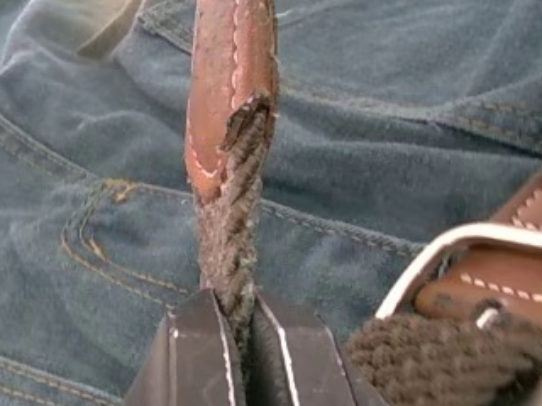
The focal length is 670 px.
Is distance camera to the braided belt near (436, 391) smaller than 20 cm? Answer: Yes
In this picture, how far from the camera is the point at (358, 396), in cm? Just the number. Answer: 7.0
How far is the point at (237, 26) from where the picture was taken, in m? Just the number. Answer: 0.099
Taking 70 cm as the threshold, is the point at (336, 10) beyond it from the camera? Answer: No
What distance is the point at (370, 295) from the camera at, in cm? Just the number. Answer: 16.8
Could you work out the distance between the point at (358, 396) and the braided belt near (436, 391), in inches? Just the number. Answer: 1.9
